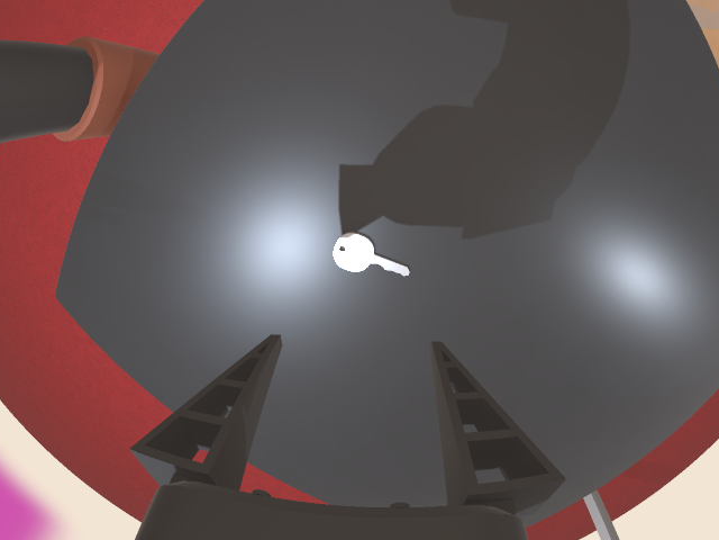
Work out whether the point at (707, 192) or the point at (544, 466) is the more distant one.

point at (707, 192)

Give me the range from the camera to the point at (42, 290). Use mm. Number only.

1105

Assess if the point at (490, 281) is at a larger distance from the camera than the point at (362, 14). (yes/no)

yes

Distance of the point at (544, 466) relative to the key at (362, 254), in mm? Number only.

172

